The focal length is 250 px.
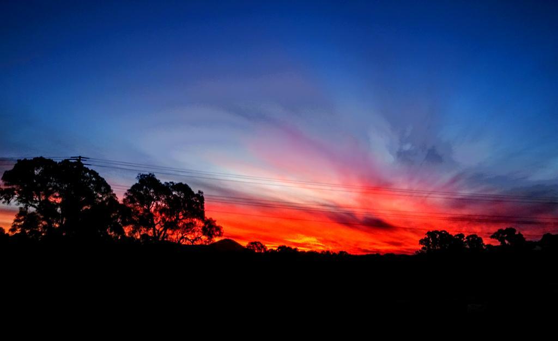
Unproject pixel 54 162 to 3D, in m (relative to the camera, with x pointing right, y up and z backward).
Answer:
(-26.92, 0.91, -29.62)

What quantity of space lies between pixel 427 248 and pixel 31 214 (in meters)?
81.4

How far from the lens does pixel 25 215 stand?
93.0ft

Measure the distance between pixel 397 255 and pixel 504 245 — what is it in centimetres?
633

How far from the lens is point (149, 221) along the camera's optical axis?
112 feet

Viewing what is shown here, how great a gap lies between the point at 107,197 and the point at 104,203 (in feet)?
2.97

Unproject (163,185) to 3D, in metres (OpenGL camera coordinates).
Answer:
(-16.44, -2.10, -35.28)

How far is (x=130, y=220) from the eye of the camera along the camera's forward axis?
1307 inches

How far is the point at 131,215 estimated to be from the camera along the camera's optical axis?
33.3 m

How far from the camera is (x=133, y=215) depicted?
33.5 meters

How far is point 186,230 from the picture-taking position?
119 feet

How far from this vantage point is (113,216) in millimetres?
32000

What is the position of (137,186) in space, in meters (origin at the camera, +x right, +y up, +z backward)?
(-19.62, -2.18, -34.19)

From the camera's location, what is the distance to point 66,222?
29141 millimetres

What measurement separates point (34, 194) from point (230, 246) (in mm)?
23508

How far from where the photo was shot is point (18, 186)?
28.2 metres
